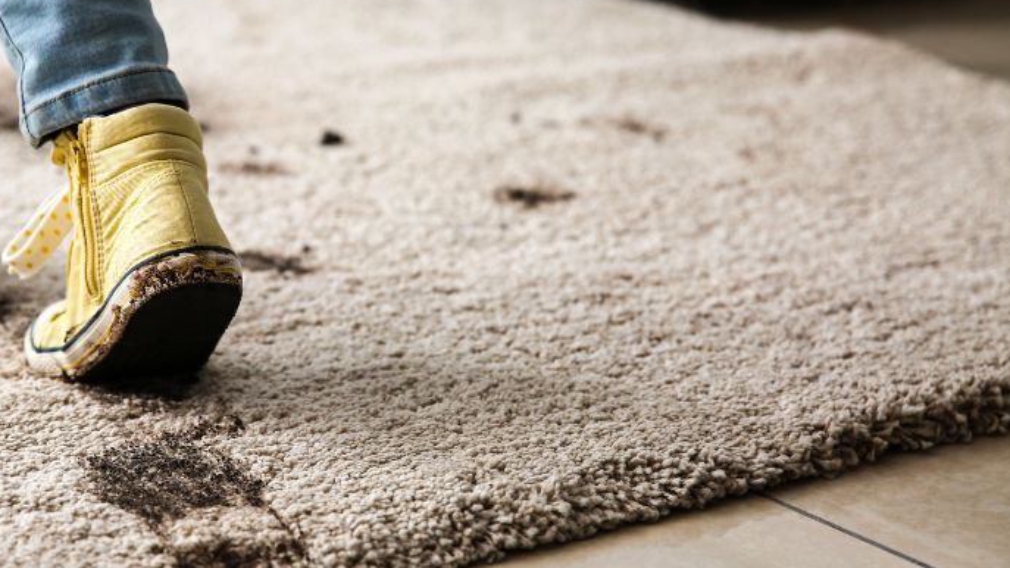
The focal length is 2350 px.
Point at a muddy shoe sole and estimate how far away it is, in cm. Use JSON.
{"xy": [150, 321], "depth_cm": 117.6}
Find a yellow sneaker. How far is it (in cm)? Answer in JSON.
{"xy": [131, 252], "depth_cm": 116.7}
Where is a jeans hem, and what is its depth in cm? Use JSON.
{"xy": [100, 100], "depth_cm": 117.6}
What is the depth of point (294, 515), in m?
1.108
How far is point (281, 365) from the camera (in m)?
1.275
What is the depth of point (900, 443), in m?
1.204
